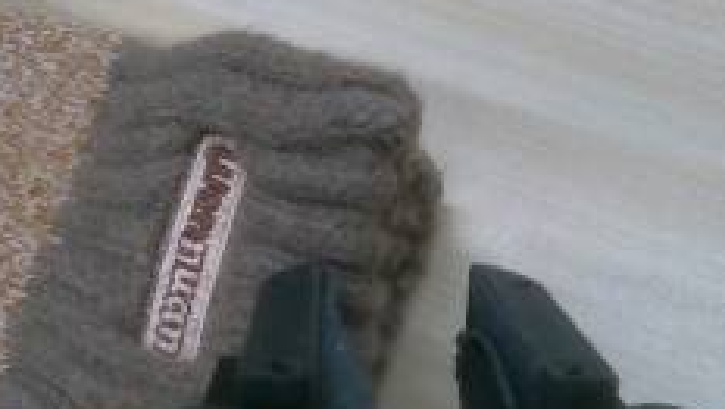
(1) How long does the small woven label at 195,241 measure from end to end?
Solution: Around 0.041 meters
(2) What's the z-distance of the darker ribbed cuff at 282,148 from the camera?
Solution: Around 0.116 meters
